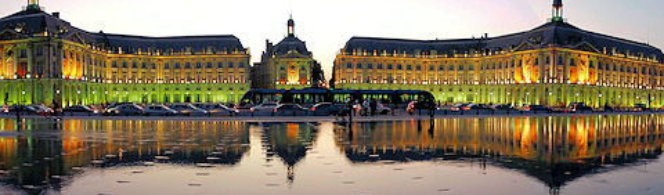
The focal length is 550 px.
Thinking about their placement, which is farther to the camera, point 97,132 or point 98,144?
point 97,132

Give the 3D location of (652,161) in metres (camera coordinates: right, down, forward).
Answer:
(8.53, 1.72, 15.62)

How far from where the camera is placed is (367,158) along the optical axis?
15.3 meters

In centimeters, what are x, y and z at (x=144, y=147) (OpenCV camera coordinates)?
(-617, 164, 1758)

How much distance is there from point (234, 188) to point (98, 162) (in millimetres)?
5337

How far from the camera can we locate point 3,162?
512 inches

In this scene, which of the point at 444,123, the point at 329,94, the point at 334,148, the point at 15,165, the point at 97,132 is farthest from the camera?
the point at 329,94

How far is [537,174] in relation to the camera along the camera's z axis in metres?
12.3

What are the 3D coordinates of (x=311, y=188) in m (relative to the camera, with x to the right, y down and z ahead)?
(-0.38, 1.66, 9.98)

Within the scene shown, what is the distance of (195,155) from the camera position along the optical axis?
15.2 meters

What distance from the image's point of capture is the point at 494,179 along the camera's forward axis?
38.1 feet

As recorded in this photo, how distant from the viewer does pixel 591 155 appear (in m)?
16.7

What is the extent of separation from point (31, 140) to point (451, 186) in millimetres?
16613

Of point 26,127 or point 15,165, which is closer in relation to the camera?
point 15,165

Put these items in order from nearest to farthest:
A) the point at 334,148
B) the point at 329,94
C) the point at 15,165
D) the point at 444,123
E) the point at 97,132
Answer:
the point at 15,165, the point at 334,148, the point at 97,132, the point at 444,123, the point at 329,94

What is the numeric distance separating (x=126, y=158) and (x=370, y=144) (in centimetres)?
872

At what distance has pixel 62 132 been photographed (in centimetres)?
2570

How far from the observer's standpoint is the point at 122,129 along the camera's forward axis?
28850 millimetres

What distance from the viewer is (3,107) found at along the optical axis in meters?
68.8

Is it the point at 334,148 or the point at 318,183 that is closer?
the point at 318,183

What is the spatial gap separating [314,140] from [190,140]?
15.9 feet

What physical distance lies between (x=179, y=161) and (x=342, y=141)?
8326mm

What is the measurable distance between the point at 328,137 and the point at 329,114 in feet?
114
